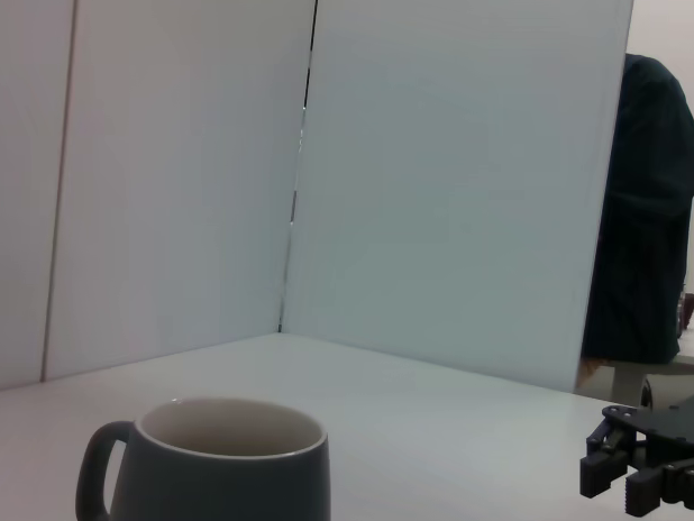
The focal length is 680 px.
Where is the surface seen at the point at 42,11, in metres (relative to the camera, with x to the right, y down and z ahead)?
(-0.244, -0.199, 0.550)

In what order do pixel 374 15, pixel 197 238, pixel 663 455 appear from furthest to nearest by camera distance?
pixel 374 15
pixel 197 238
pixel 663 455

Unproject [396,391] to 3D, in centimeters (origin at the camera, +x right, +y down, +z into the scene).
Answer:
(5.3, 14.0, 73.2)

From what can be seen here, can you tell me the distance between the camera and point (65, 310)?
0.609 m

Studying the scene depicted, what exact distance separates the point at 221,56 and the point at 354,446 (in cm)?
47.8

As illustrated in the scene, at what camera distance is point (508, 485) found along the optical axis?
496 millimetres

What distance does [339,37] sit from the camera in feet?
3.217

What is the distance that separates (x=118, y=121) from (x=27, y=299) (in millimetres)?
186

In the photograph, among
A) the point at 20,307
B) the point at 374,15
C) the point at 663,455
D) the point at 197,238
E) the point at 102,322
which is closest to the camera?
the point at 663,455

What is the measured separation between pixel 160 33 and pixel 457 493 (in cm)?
51.3

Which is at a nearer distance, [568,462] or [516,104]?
[568,462]

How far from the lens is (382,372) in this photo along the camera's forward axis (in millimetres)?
819

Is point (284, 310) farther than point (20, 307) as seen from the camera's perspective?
Yes

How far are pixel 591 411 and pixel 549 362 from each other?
0.123 metres

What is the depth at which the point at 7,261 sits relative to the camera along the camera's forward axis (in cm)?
54.5

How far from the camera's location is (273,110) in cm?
91.0

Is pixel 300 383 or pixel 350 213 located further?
pixel 350 213

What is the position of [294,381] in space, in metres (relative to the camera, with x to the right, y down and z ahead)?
(-0.055, 0.128, 0.723)

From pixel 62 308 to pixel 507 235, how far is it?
541mm

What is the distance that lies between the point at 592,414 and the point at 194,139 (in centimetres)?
52.0

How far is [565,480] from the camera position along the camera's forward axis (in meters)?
0.521

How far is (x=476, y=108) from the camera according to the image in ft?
2.948

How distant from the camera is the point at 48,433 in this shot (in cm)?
48.9
